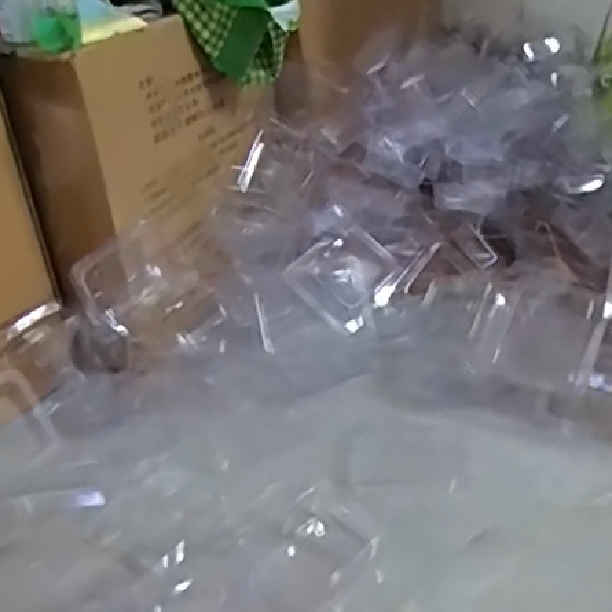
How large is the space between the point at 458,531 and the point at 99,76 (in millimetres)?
408

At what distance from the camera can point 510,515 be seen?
0.520 meters

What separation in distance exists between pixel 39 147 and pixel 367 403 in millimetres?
317

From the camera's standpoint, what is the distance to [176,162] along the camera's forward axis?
2.297 ft

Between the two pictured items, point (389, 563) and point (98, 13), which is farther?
point (98, 13)

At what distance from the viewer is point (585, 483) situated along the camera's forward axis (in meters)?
0.536

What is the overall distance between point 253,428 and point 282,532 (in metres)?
0.115

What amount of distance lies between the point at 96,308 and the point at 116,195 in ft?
0.293

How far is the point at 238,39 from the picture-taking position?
2.263ft

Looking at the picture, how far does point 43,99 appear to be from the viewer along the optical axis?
58.8 centimetres

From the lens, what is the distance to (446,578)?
1.567ft

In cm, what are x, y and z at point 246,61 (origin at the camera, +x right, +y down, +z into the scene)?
(-5.3, -21.8, 70.9)

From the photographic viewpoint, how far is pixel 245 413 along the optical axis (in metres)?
0.637

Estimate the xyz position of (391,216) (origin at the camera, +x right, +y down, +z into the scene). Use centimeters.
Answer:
(7.8, -8.2, 73.2)

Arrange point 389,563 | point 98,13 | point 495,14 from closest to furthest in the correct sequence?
point 389,563
point 98,13
point 495,14

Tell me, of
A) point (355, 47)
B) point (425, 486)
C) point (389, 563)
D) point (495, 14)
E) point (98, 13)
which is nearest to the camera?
point (389, 563)

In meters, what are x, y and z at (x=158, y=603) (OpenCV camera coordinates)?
(-0.085, 0.171, 0.487)

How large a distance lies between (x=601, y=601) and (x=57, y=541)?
0.337 m

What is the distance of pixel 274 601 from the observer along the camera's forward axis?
0.481 meters

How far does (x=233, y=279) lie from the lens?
697 millimetres

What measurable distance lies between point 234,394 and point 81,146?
224mm

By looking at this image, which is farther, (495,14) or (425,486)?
(495,14)

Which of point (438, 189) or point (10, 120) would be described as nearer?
point (10, 120)
